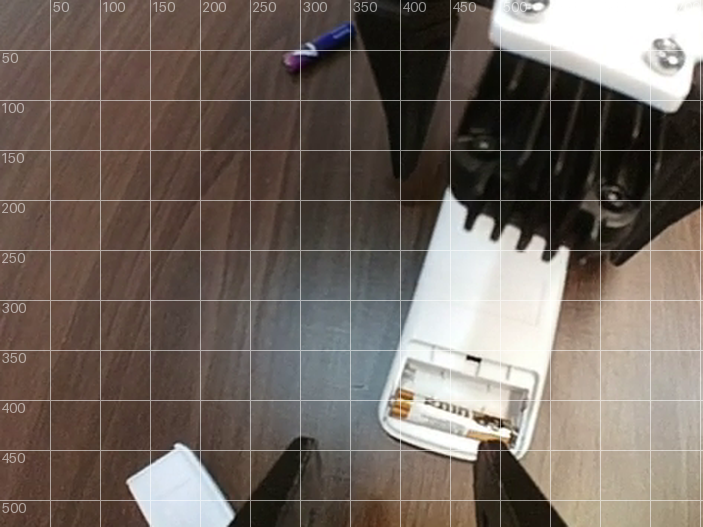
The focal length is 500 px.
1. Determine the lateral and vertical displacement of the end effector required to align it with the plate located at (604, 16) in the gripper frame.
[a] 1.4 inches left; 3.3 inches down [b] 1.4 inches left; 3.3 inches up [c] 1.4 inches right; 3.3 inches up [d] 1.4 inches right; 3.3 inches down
c
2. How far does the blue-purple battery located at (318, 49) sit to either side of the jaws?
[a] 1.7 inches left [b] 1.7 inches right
a
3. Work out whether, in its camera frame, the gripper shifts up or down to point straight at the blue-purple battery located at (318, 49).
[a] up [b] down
a
